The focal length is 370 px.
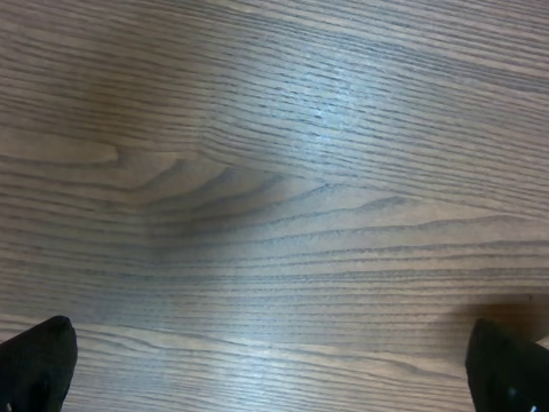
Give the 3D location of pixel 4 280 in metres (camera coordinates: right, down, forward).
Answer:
(-0.176, 0.049, 0.236)

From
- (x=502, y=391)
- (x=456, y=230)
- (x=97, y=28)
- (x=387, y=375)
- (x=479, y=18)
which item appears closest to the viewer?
(x=502, y=391)

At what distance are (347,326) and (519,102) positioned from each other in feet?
0.635

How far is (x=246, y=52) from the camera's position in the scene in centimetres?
21.9

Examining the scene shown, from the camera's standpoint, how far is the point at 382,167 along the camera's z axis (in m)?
0.247

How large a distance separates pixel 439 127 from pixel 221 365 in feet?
0.739

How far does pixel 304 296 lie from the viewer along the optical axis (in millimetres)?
265

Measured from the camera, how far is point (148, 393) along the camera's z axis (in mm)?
270

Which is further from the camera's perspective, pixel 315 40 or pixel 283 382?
pixel 283 382

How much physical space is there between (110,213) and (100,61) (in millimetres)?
91

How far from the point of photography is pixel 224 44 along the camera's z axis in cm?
21.6

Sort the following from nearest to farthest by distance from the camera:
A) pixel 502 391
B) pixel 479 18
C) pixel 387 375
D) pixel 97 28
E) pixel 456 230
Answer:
pixel 502 391, pixel 97 28, pixel 479 18, pixel 456 230, pixel 387 375

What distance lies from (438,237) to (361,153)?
0.278ft

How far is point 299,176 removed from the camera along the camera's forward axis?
24.2cm

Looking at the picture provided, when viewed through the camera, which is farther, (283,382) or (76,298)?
(283,382)

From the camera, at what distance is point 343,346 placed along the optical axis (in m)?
0.279

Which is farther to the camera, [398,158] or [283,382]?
[283,382]

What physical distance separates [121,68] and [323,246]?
0.553 ft

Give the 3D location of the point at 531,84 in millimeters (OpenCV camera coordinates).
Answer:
(168, -80, 245)

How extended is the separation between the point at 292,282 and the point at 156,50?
0.561ft

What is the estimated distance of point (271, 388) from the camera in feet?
0.923

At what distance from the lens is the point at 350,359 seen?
0.283 m

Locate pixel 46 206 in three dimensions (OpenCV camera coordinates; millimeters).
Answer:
(-142, 0, 227)
